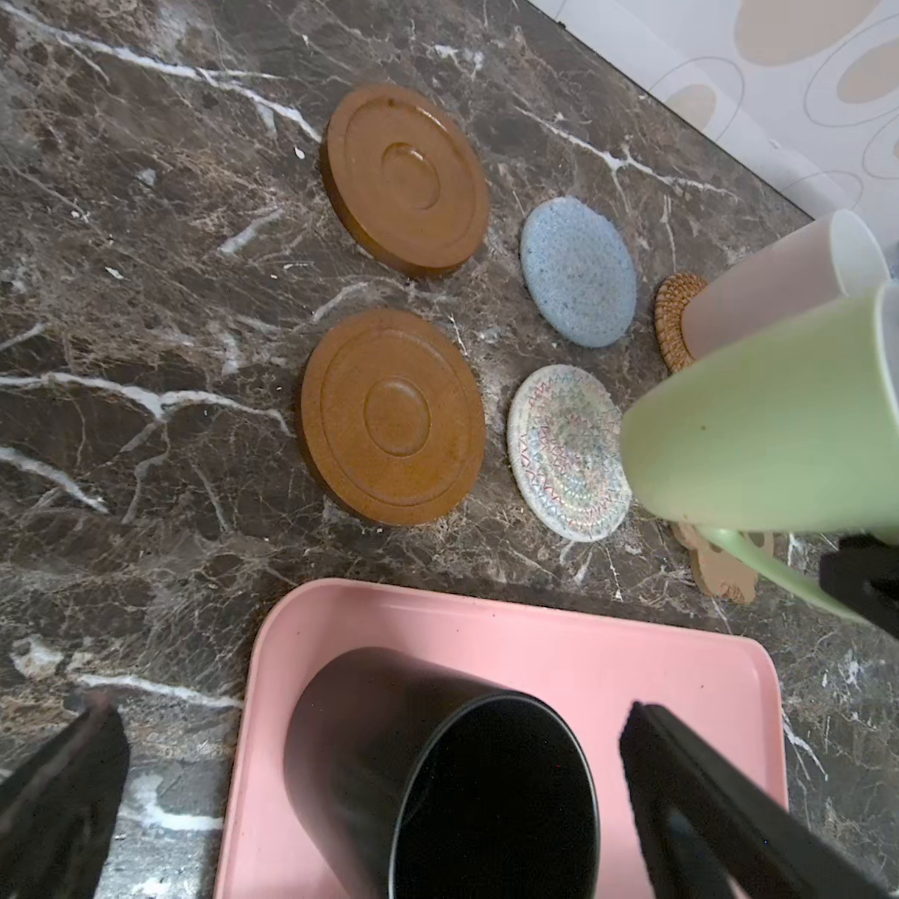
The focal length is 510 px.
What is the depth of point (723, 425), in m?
0.199
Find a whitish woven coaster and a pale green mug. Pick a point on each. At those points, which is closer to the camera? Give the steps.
Whitish woven coaster: pixel (566, 452), depth ≈ 31.7 cm
Pale green mug: pixel (789, 434), depth ≈ 17.9 cm
Compare the depths: 17.9 < 31.7
Answer: pale green mug
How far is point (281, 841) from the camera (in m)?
0.210
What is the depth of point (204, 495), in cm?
22.4
